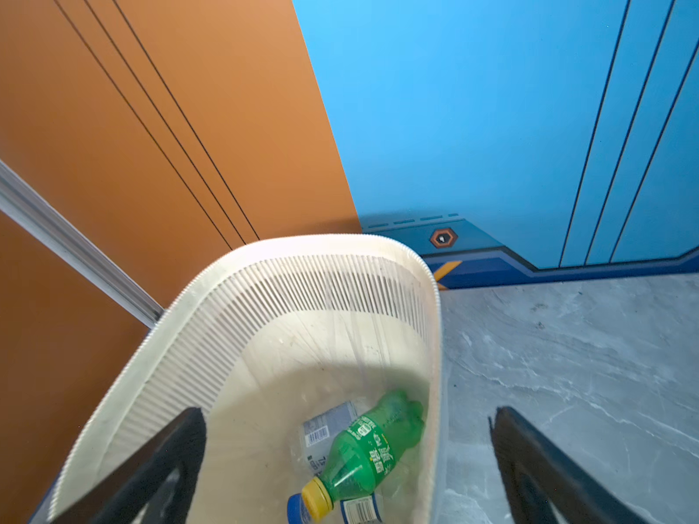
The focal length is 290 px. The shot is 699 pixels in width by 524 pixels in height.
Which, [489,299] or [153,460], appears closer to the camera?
[153,460]

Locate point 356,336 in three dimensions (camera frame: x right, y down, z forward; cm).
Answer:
(0.9, 8.7, 36.9)

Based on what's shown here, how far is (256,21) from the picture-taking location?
1.067 feet

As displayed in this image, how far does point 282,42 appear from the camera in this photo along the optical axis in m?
0.336

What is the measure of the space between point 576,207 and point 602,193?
3.2 centimetres

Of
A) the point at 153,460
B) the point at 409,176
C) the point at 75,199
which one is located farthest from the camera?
the point at 75,199

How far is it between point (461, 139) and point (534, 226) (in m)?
0.193

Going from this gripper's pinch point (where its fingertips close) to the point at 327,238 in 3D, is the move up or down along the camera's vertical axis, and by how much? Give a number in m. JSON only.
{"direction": "up", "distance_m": 0.070}

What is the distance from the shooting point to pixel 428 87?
0.350 m

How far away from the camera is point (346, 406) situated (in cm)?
40.6

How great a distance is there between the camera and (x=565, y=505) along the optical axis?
66 millimetres

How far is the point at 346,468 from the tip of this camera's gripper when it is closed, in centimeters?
25.2

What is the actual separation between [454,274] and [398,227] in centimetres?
14.8

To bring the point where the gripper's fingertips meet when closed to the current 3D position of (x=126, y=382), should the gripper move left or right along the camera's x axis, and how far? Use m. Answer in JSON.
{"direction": "left", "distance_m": 0.178}

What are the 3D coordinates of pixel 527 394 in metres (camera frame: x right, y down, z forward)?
(0.249, 0.172, 0.417)

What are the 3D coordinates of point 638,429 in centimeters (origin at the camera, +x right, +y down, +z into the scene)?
(34.9, 18.8, 36.2)

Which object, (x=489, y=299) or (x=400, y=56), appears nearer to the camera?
(x=400, y=56)

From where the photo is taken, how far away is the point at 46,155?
0.490 meters

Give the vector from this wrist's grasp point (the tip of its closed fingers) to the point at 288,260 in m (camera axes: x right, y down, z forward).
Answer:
(-0.064, -0.050, 0.217)

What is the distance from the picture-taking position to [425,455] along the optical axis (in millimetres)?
156

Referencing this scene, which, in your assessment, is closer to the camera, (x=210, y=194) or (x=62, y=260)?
(x=210, y=194)

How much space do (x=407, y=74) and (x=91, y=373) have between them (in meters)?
0.843

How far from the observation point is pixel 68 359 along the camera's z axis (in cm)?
62.0

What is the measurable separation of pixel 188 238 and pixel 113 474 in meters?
0.597

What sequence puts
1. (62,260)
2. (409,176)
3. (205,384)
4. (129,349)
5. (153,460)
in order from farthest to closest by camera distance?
1. (129,349)
2. (62,260)
3. (409,176)
4. (205,384)
5. (153,460)

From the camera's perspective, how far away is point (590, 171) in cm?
39.5

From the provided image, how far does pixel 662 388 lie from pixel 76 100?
87.6cm
